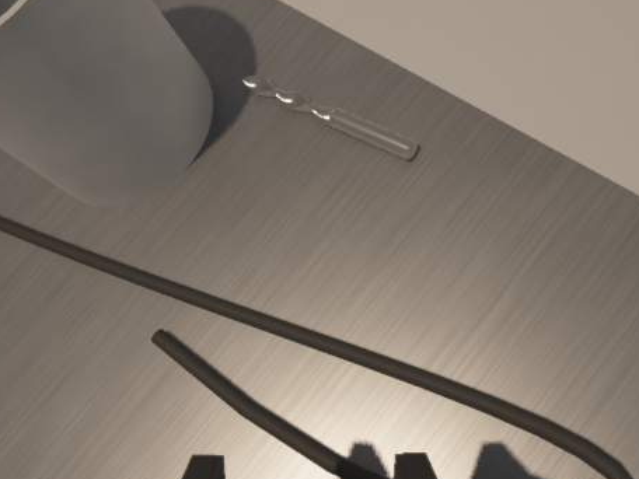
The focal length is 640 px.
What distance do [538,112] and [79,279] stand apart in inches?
8.23

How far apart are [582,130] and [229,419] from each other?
6.91 inches

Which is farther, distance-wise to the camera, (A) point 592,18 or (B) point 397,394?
(A) point 592,18

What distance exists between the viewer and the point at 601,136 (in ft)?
0.798

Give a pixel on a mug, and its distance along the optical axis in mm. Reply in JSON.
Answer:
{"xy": [80, 77], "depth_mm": 222}

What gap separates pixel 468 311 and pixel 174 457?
4.88 inches

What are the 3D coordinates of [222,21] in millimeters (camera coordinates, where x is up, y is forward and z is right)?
(109, 317, -49)

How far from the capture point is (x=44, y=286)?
289mm

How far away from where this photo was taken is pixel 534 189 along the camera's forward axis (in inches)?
9.56

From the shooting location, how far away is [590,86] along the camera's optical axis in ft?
0.826

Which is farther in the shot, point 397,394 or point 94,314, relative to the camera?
point 94,314

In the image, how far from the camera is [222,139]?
0.955 feet

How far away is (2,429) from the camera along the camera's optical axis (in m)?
0.269

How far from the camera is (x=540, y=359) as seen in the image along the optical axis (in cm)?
22.1

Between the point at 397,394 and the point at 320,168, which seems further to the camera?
the point at 320,168

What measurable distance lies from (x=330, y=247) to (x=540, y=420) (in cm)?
10.1

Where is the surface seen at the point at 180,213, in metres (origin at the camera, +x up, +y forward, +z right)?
(0.012, 0.283, -0.062)

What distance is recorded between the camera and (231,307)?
0.253 m
